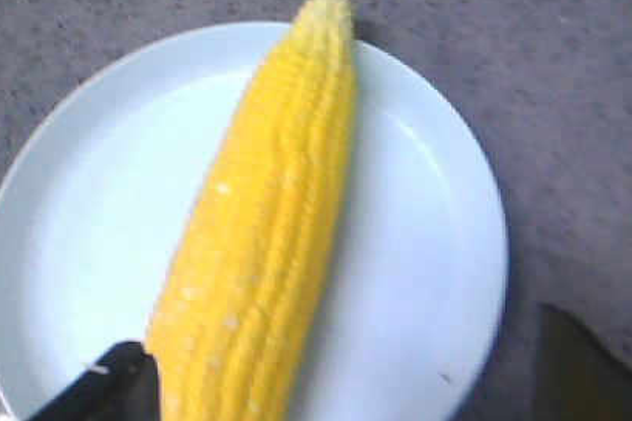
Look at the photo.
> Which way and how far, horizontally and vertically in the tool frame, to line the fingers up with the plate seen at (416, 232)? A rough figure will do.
Right 0.03 m, down 0.04 m
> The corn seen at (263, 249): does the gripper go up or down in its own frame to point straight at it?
Down
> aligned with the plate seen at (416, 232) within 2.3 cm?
No
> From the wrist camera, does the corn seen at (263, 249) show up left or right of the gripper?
Left
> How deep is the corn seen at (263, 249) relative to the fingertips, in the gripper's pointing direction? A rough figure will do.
Approx. 0.11 m
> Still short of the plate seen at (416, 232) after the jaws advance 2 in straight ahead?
Yes
